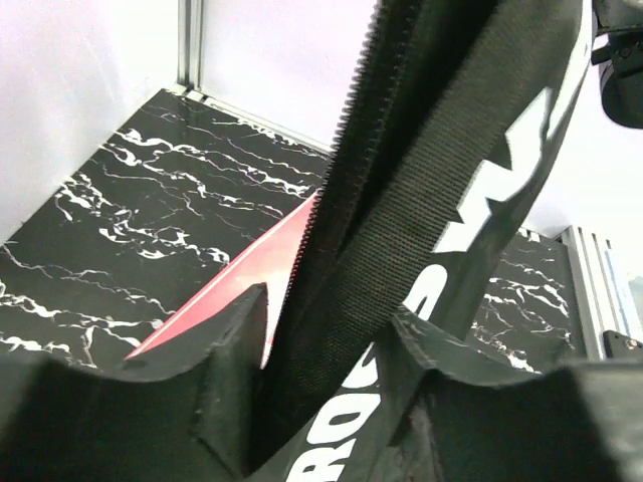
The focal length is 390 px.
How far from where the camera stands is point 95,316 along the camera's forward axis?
387 millimetres

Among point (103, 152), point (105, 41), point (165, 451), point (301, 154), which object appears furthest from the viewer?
point (301, 154)

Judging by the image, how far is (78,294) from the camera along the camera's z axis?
1.291 ft

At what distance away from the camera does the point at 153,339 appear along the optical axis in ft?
1.19

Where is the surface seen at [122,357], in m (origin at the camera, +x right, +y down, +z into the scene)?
(-0.192, 0.109, 0.372)

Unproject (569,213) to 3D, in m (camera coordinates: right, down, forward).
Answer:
(0.443, -0.056, 0.698)

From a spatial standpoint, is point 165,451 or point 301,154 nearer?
point 165,451

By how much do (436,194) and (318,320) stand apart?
1.78 inches

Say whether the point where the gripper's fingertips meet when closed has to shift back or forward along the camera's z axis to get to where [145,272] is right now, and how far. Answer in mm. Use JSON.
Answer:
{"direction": "forward", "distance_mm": 278}

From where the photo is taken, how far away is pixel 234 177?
1.783ft

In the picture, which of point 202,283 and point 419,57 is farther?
point 202,283

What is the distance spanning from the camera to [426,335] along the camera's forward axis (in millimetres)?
95

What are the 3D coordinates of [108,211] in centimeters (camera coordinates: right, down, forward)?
(-25.2, -3.9, 45.6)

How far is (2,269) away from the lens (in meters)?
0.39

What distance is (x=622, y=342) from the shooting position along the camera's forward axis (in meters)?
0.57

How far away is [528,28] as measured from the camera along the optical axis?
0.10 meters

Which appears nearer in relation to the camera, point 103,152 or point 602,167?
point 103,152

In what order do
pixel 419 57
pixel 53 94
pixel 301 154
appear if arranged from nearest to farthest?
pixel 419 57 → pixel 53 94 → pixel 301 154

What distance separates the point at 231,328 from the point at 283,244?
0.36m

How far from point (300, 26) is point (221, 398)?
0.59 meters

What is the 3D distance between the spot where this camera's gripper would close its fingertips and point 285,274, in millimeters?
291

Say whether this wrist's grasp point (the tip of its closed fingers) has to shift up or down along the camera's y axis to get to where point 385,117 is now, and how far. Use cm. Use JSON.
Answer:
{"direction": "up", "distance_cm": 4.9}

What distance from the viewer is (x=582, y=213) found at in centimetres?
69.3

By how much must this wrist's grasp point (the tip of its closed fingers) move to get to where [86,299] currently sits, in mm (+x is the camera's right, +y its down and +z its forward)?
(-237, 37, 244)

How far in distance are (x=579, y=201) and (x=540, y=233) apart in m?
0.09

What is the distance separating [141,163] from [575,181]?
0.67 meters

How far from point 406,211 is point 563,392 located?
0.214 feet
